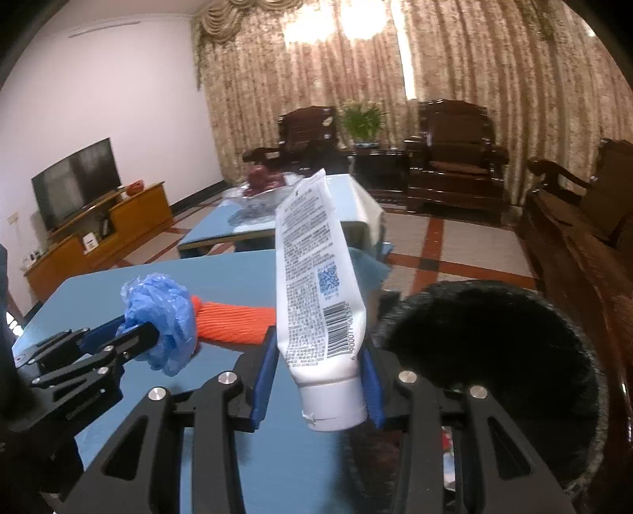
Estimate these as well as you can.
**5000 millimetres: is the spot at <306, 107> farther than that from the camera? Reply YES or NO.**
NO

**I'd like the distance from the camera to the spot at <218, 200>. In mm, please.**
3289

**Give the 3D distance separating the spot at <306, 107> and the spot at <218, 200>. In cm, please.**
181.6

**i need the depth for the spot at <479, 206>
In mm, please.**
1497

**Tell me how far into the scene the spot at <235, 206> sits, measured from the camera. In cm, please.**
88.3

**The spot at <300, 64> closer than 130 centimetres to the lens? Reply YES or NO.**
NO

